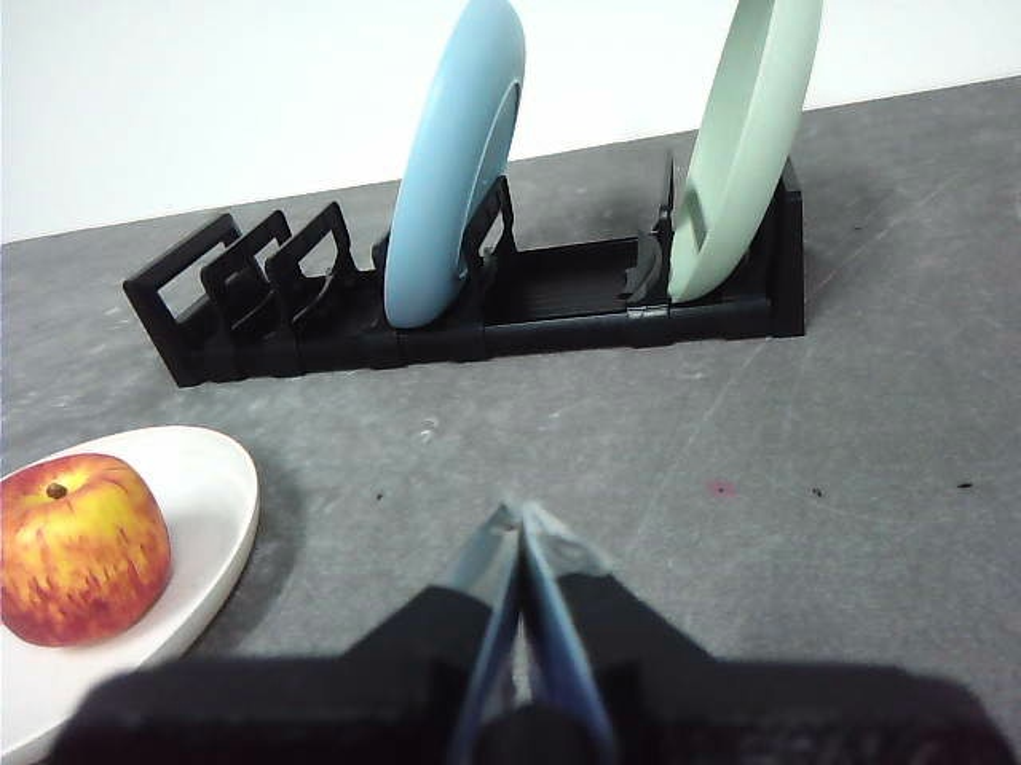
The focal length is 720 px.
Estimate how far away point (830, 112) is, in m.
0.664
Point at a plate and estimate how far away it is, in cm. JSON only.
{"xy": [197, 470], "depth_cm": 37.1}
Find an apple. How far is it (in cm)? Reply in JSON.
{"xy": [86, 541], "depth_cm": 27.3}
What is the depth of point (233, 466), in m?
0.354
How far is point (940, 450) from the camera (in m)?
0.292
